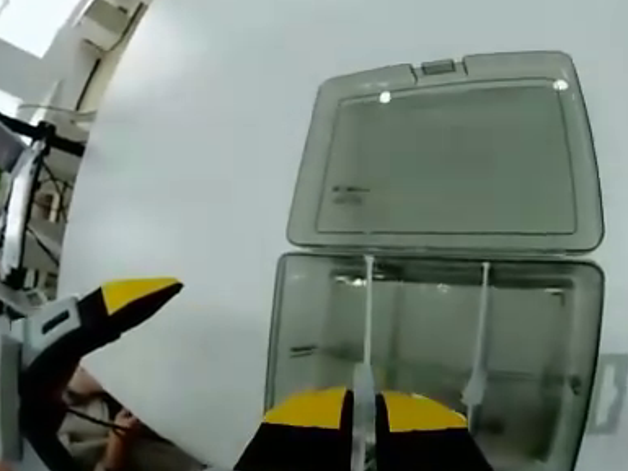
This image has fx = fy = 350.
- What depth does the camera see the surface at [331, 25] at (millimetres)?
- Its depth is about 277 millimetres.
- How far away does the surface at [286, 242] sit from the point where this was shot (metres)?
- Approximately 0.247 metres.
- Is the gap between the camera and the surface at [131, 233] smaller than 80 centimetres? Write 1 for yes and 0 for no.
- 1
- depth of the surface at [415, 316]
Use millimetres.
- Close to 184 millimetres.
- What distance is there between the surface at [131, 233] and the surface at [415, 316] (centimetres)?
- It's about 35.0 centimetres.
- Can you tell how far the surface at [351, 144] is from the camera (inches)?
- Maybe 8.0 inches.
